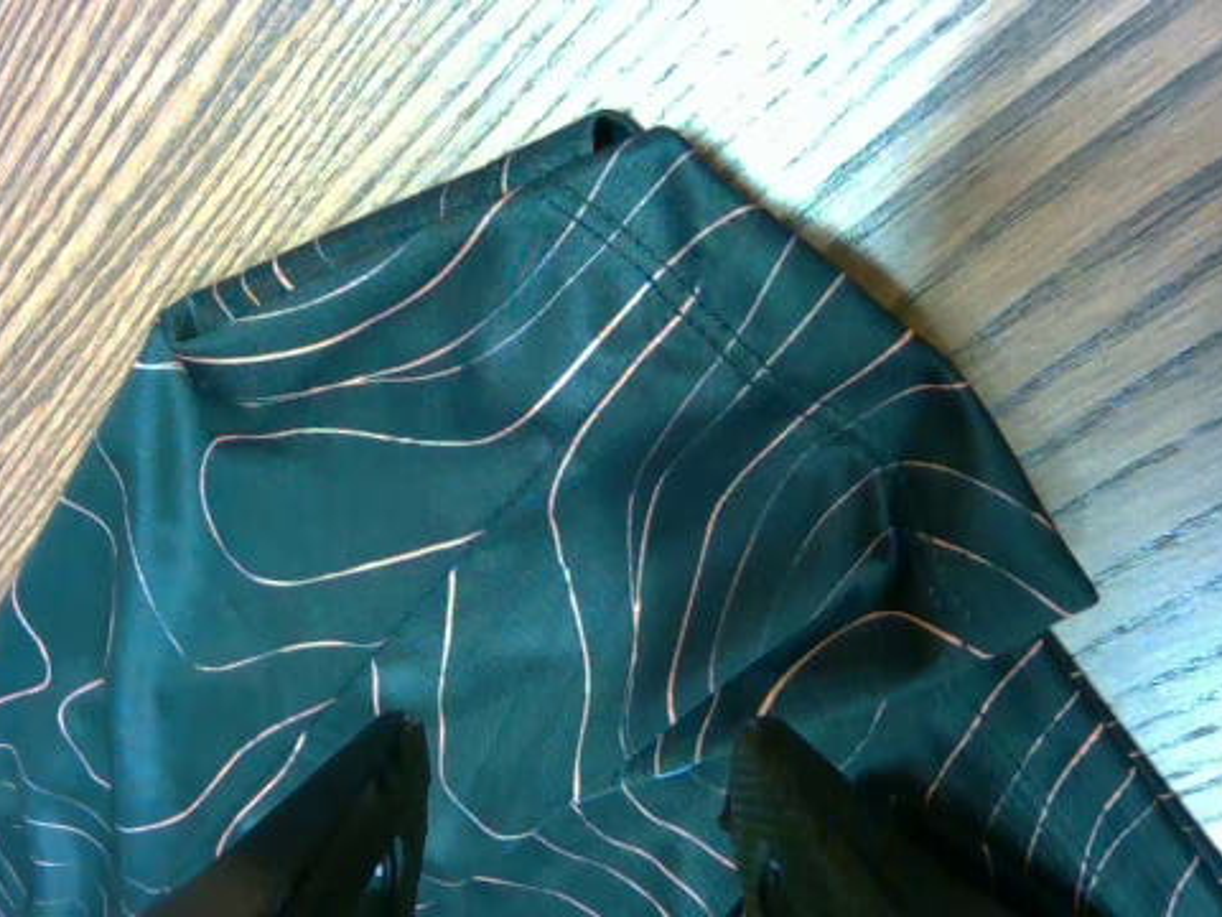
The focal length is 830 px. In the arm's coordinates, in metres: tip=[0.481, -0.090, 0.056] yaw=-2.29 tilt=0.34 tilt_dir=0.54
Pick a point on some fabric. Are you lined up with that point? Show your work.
Fabric: at (540, 480)
Where the gripper would land: (679, 553)
Gap right in the image ≈ -0.026 m
Gap up in the image ≈ 0.010 m
Image right, in the arm's axes = (cos(yaw), sin(yaw)) = (cos(-2.29), sin(-2.29)) = (-0.659, -0.752)
Image up, in the arm's axes = (-sin(yaw), cos(yaw)) = (0.752, -0.659)
Move = gap right · image right + gap up · image up = -0.026 · (-0.659, -0.752) + 0.010 · (0.752, -0.659) = (0.025, 0.013) m
Target = tip + move = (0.481, -0.090) + (0.025, 0.013) = (0.506, -0.077) m
Distance to move = √(0.025² + 0.013²) = 0.028 m
Lined up (within 0.02 m)? 0.028 ≥ 0.02, so no
